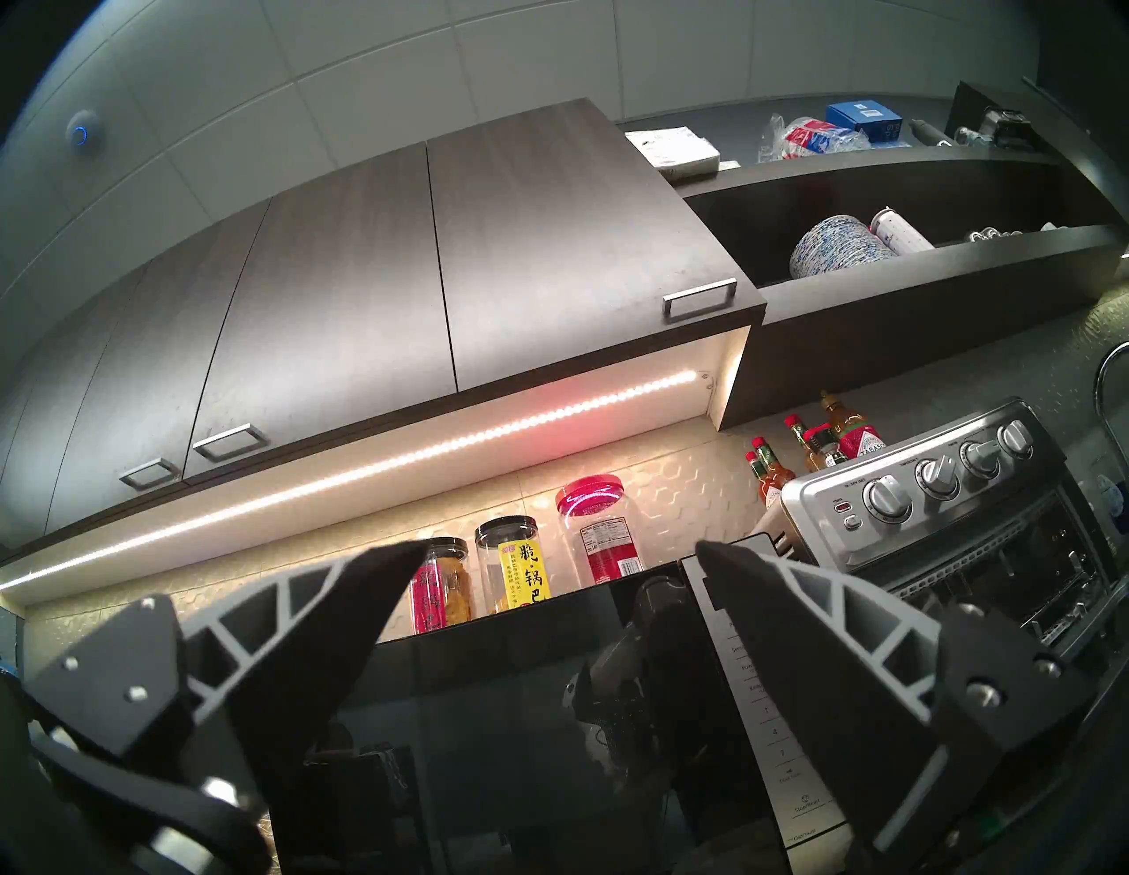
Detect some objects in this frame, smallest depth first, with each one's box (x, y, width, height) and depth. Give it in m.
black microwave: [270, 559, 579, 316], 0.321 m
jar with black lid: [475, 515, 75, 98], 0.583 m
hot sauce bottle: [821, 390, 65, 69], 0.651 m
jar with red lid: [556, 474, 89, 113], 0.661 m
dark wood cabinet: [186, 145, 269, 332], 0.710 m
dark wood cabinet: [427, 100, 337, 290], 0.720 m
white cylindrical can: [869, 207, 66, 48], 0.778 m
white box: [626, 127, 94, 54], 0.869 m
blue box: [825, 100, 77, 43], 0.964 m

